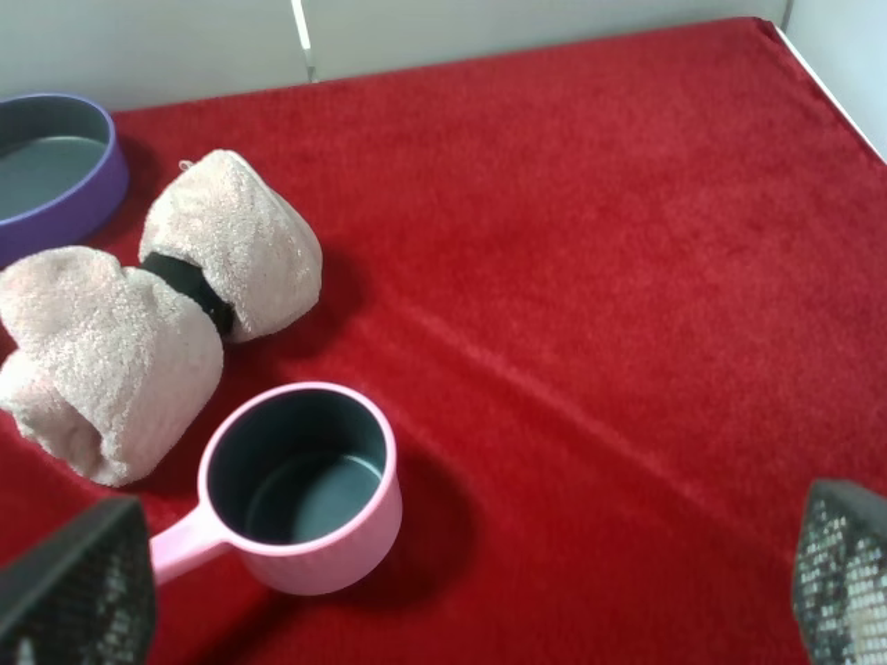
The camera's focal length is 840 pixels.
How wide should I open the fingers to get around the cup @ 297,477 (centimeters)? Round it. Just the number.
9
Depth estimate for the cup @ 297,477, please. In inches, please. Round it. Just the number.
17
